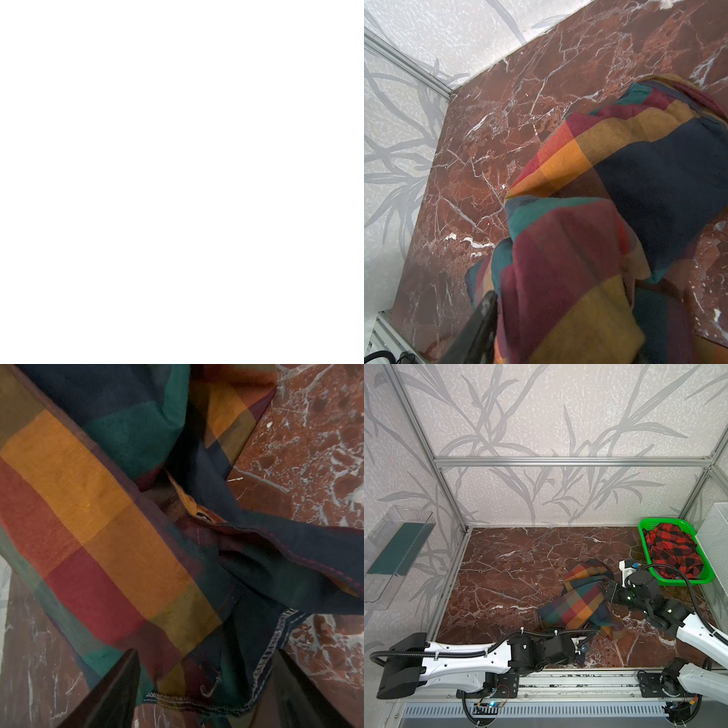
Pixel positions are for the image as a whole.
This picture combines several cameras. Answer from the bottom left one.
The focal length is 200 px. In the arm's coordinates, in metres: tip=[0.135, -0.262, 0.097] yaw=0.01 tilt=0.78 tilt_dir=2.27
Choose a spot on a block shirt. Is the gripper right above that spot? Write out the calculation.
Block shirt: pixel (73, 490)
Where the gripper would land: (262, 621)
Offset right in the picture ≈ -0.054 m
Offset up in the picture ≈ 0.078 m
Picture right, in the arm's axes = (cos(yaw), sin(yaw)) = (cos(0.01), sin(0.01)) = (1.000, 0.010)
Picture up, in the arm's axes = (-sin(yaw), cos(yaw)) = (-0.010, 1.000)
Move = offset right · picture right + offset up · picture up = -0.054 · (1.000, 0.010) + 0.078 · (-0.010, 1.000) = (-0.055, 0.077) m
New position = tip + move = (0.135, -0.262) + (-0.055, 0.077) = (0.080, -0.185) m
Length of the move = √((-0.055)² + 0.077²) = 0.095 m
Lined up (within 0.02 m)? 0.095 ≥ 0.02, so no
